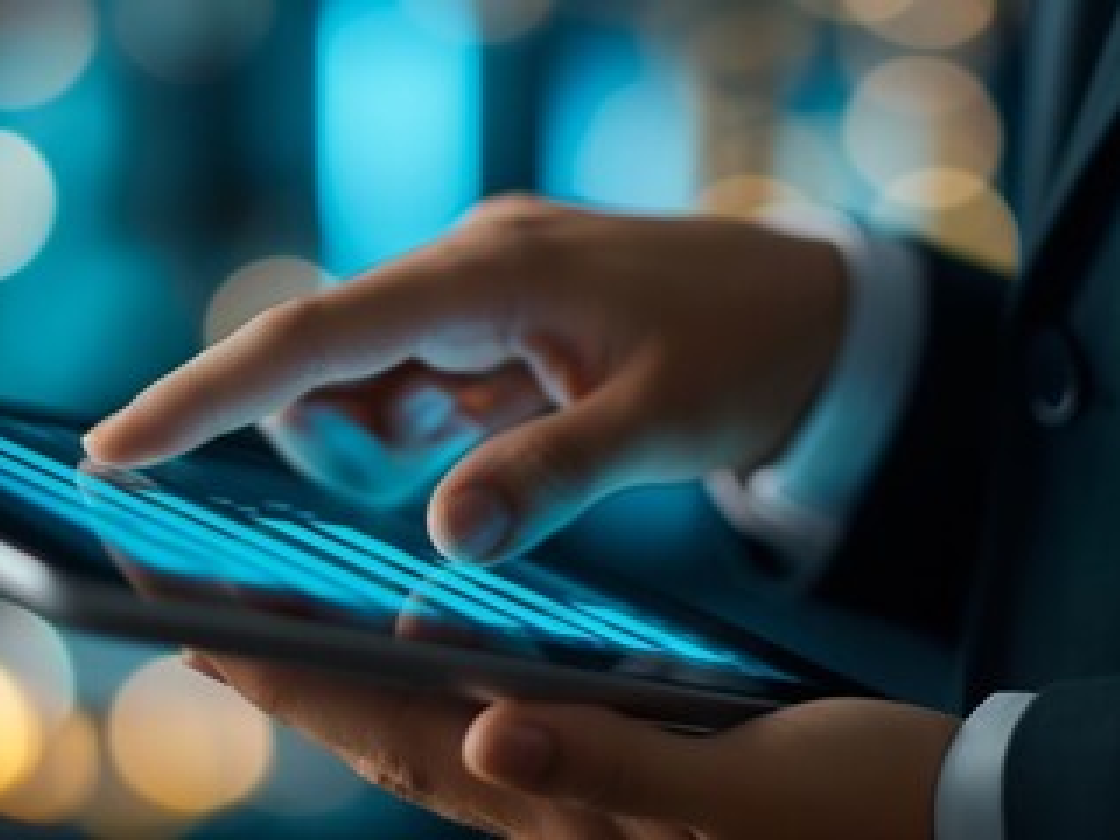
Of the shirt cuff at (841, 404) and the tablet screen at (281, 544), the one sitting further away is the shirt cuff.
distance from the tablet screen at (281, 544) to the shirt cuff at (841, 404) is roughly 22.3 centimeters
